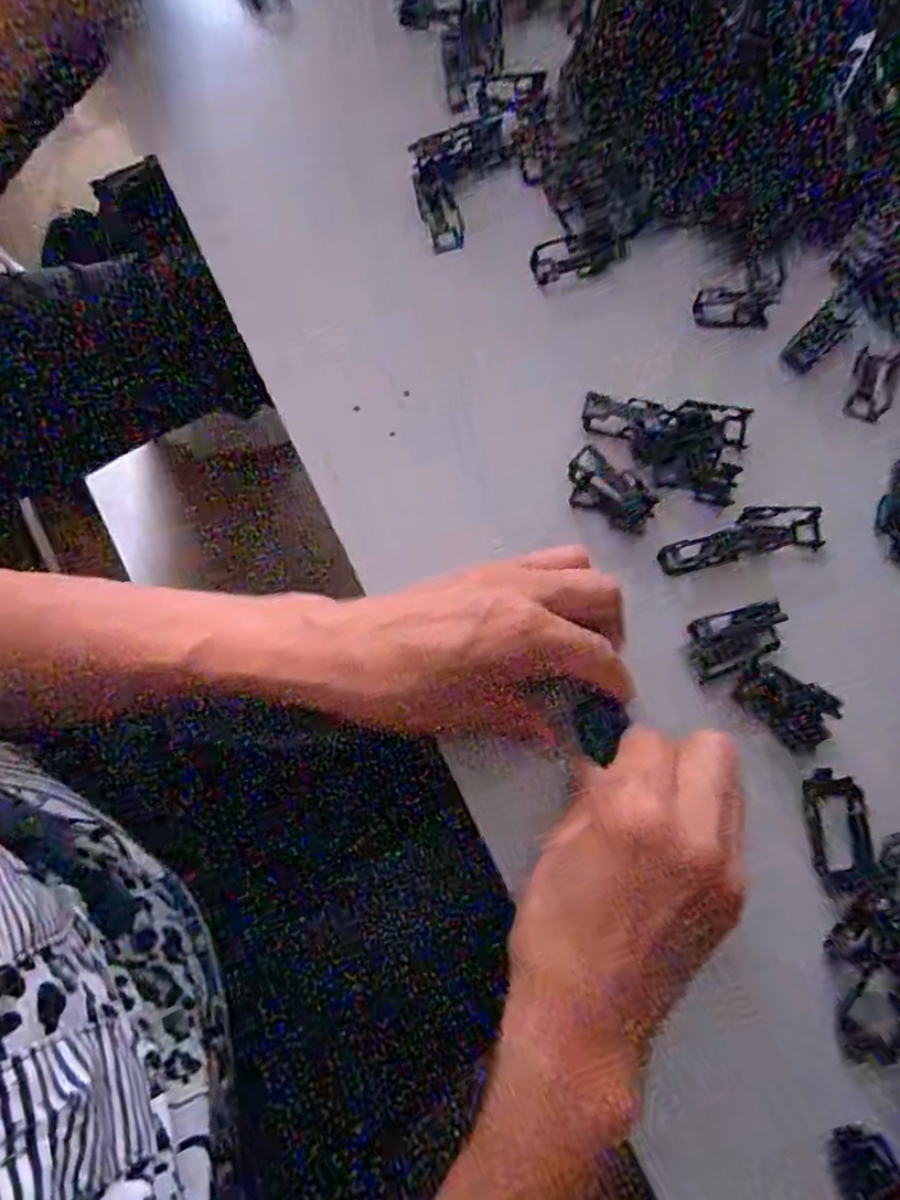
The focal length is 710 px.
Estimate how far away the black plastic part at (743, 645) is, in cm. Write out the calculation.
Endpoints: (686, 655), (788, 618)
Real size ~ 5.0 cm
Size in the image = sqrt((788 - 686)**2 + (655 - 618)**2) = 109 px
Distance = focal length * real size / size in the image = 710 * 5.0 / 109 = 32.6 cm
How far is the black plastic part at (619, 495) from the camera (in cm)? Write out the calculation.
Endpoints: (570, 460), (652, 517)
Real size ~ 5.0 cm
Size in the image = sqrt((652 - 570)**2 + (517 - 460)**2) = 100 px
Distance = focal length * real size / size in the image = 710 * 5.0 / 100 = 35.5 cm
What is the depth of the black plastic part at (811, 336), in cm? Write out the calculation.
Endpoints: (846, 309), (788, 370)
Real size ~ 4.4 cm
Size in the image = sqrt((846 - 788)**2 + (370 - 309)**2) = 84 px
Distance = focal length * real size / size in the image = 710 * 4.4 / 84 = 37.2 cm
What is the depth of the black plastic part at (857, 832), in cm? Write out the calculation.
Endpoints: (826, 768), (850, 897)
Real size ~ 5.9 cm
Size in the image = sqrt((850 - 826)**2 + (897 - 768)**2) = 131 px
Distance = focal length * real size / size in the image = 710 * 5.9 / 131 = 32.0 cm
